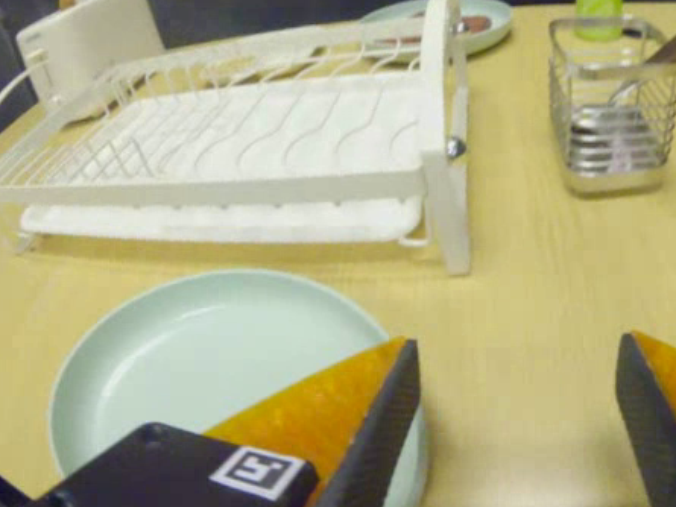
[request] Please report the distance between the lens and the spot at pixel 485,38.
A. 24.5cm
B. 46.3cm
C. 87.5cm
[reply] B
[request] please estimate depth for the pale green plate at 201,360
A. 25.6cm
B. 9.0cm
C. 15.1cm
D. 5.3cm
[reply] A
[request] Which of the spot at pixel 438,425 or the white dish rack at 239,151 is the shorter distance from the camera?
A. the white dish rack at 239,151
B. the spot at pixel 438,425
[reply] B
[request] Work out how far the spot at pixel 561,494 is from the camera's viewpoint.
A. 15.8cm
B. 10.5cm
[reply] A
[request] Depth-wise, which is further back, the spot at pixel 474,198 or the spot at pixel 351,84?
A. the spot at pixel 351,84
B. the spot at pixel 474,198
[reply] A
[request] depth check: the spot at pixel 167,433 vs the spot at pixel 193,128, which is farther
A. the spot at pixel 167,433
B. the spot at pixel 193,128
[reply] B
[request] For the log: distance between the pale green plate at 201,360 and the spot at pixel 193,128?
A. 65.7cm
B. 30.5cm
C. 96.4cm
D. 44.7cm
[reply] B
